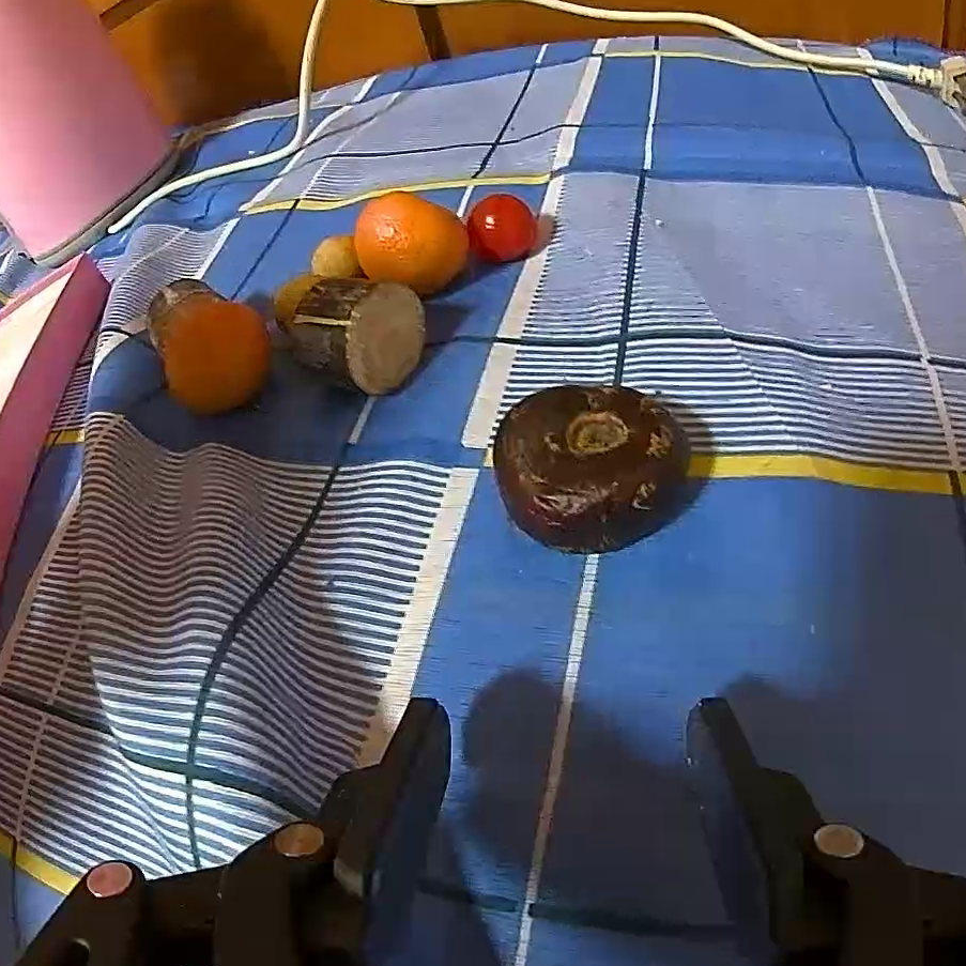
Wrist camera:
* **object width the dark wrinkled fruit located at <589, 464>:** 4.4 cm
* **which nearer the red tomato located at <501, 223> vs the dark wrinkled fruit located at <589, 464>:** the dark wrinkled fruit
